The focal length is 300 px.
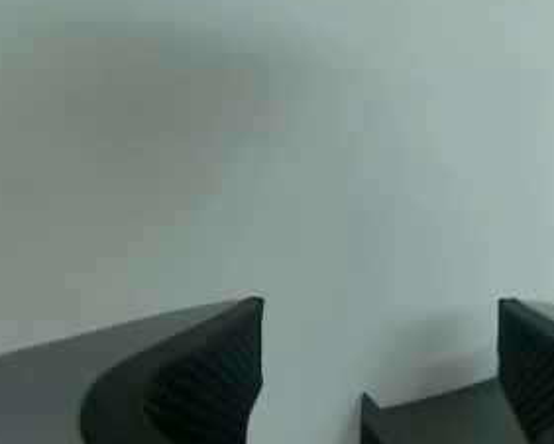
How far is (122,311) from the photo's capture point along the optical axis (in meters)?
0.148

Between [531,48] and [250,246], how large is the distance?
30.4 cm

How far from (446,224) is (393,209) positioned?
4.2cm

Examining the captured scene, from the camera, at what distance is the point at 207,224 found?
0.502 ft

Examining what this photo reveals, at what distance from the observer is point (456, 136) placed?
17.3 cm

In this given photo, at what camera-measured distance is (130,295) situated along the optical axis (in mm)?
148

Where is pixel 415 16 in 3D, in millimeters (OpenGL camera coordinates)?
(94, 152, -168)

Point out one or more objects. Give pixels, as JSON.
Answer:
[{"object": "holder", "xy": [444, 435]}]

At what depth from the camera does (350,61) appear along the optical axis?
162 millimetres

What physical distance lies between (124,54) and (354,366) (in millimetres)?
210

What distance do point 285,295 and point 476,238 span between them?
0.133 metres

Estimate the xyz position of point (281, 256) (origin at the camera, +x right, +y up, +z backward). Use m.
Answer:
(0.002, -0.018, -0.158)

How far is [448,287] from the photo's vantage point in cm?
17.2

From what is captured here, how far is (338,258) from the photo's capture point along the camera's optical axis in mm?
162

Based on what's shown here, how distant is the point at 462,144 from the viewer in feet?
0.567
